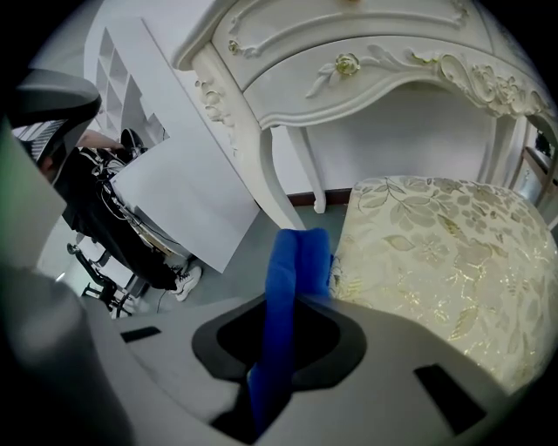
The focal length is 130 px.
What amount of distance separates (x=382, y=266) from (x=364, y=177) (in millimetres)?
661

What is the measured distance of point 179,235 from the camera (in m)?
0.565

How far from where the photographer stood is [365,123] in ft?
1.304

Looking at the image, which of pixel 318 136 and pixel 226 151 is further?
pixel 226 151

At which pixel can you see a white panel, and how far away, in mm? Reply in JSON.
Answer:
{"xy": [182, 192], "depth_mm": 574}

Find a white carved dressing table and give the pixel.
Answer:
(349, 61)

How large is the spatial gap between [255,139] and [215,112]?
9.3 centimetres

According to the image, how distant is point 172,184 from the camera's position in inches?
20.72

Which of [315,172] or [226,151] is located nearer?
[315,172]

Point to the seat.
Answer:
[436,253]

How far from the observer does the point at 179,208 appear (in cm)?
56.5

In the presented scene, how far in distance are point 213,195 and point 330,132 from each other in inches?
27.62

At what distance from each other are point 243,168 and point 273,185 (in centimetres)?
7.2

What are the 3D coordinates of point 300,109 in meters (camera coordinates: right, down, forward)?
(0.024, -0.152, 0.137)

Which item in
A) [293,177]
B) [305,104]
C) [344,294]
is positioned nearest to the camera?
[344,294]

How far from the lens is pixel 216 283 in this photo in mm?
738

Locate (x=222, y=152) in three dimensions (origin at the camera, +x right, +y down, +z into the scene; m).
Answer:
(-0.387, -0.482, 0.759)

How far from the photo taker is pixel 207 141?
2.177ft

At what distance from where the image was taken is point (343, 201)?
2.337 ft

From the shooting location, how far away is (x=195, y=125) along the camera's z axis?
581mm

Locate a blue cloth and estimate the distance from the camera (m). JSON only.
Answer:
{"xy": [293, 287], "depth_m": 0.097}
